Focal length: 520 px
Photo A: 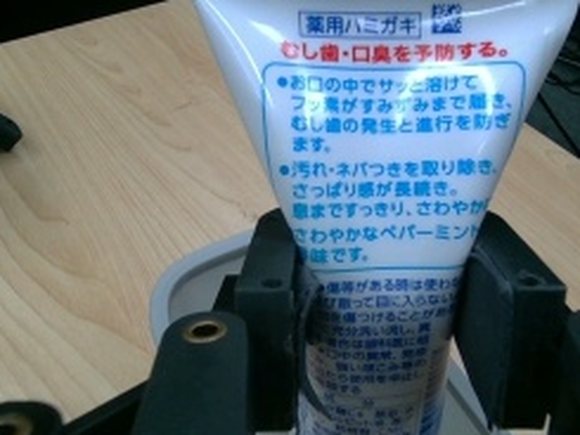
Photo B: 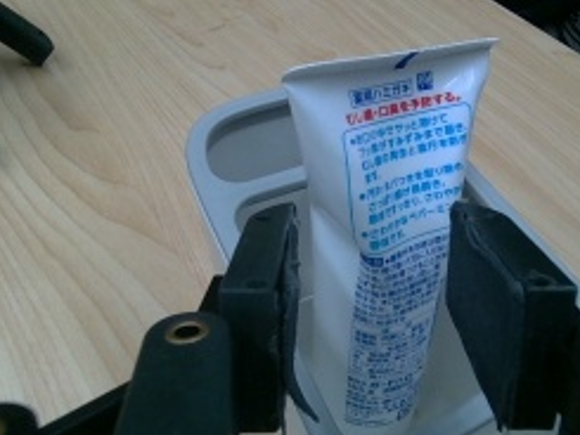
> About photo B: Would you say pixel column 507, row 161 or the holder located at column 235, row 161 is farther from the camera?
pixel column 507, row 161
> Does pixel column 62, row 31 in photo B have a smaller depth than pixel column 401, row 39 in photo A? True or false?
false
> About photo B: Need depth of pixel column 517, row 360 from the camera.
7 centimeters
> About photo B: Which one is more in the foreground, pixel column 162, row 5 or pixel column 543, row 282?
pixel column 543, row 282
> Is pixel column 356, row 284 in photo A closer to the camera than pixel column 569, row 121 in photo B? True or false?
true
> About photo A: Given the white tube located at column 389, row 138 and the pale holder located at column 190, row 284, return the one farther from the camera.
the pale holder
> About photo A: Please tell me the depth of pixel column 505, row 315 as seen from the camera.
7 centimeters
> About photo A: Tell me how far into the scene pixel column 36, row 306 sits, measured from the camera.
29 centimeters
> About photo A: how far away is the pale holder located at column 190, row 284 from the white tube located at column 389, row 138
12 centimeters
